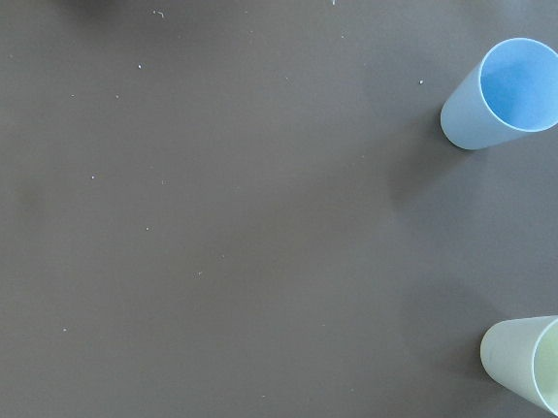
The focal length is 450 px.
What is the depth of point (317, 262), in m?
0.398
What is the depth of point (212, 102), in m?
0.408
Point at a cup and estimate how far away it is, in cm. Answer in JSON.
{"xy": [505, 102], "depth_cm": 40.4}
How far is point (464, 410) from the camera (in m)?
0.392
